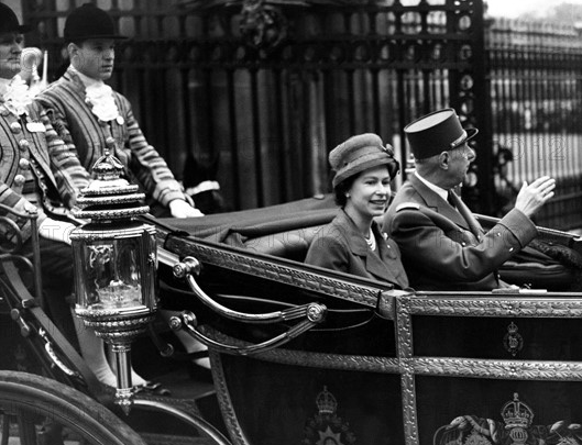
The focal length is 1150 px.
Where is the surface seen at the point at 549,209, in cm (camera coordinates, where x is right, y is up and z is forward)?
(207, 11, 916)

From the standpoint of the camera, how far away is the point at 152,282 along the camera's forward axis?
3626mm

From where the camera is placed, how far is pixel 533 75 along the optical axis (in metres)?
8.92

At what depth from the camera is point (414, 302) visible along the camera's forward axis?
3.24 meters

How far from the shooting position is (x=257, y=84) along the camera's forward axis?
26.4 feet

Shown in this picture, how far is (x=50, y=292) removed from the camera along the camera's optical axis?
174 inches

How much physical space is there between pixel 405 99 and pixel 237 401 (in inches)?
181

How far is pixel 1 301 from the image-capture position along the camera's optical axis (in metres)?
4.06

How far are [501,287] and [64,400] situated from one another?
5.21 feet

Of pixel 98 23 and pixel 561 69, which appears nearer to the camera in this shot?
pixel 98 23

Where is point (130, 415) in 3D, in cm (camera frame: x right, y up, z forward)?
(-57, -69, 411)

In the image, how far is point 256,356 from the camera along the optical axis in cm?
364

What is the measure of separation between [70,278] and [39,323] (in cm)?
41

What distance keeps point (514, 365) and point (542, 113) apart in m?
6.46

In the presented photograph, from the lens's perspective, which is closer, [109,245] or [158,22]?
[109,245]

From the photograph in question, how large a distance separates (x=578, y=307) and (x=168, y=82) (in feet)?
17.7

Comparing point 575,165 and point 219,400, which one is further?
point 575,165

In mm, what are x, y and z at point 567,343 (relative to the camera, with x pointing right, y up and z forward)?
(742, -325, 3078)

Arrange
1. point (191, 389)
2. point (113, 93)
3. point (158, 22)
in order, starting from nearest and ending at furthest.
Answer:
point (191, 389) → point (113, 93) → point (158, 22)

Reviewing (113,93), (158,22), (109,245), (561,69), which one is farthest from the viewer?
(561,69)

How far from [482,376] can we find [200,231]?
1291 mm

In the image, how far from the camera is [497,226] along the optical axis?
151 inches

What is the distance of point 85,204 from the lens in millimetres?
3549
